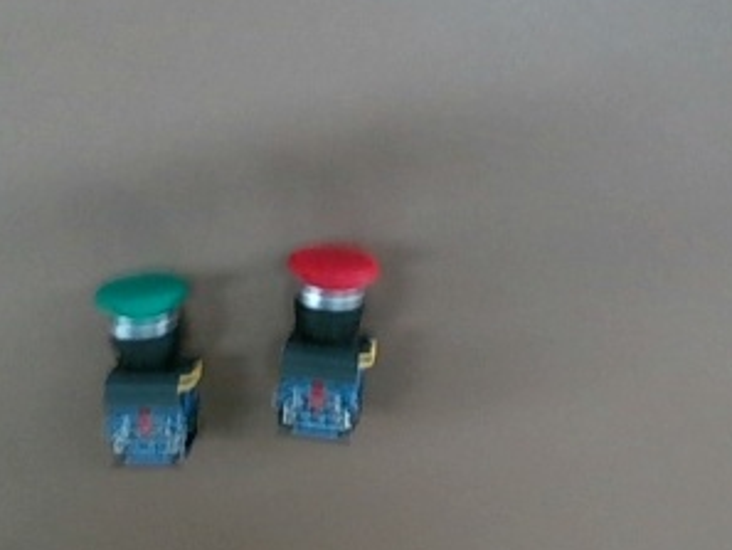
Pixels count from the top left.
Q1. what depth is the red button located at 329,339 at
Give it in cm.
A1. 40.5 cm

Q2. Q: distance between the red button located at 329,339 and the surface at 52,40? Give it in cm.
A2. 16.9 cm

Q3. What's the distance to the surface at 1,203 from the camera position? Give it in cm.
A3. 42.7 cm

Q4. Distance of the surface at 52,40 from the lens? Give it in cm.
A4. 40.6 cm

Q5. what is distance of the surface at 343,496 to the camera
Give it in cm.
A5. 44.9 cm

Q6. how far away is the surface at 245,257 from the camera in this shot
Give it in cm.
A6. 42.4 cm

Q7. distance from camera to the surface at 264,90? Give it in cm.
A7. 40.4 cm

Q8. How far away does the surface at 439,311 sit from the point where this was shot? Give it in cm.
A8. 42.2 cm

